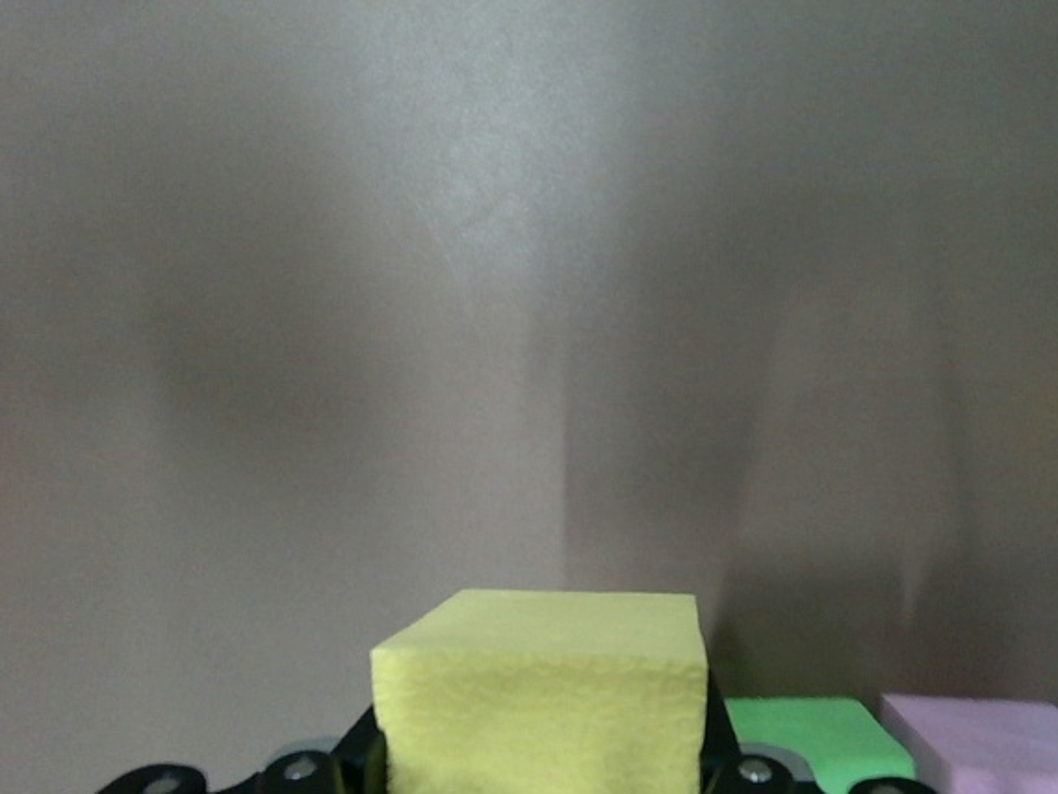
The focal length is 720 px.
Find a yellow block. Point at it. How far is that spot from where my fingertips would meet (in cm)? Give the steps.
Where the fingertips would meet: pixel (554, 725), depth ≈ 16.4 cm
Yellow block: pixel (542, 715), depth ≈ 12.0 cm
Forward = object depth - fingertip depth = 12.0 - 16.4 = -4.4 cm
Right of the fingertips ≈ 0.1 cm
Down from the fingertips ≈ -1.8 cm
Straight-line distance = √(forward² + right² + down²) = √((-4.4)² + 0.1² + (-1.8)²) = 4.8 cm
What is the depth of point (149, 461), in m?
0.274
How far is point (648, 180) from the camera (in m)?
0.261
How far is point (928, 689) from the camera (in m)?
0.256
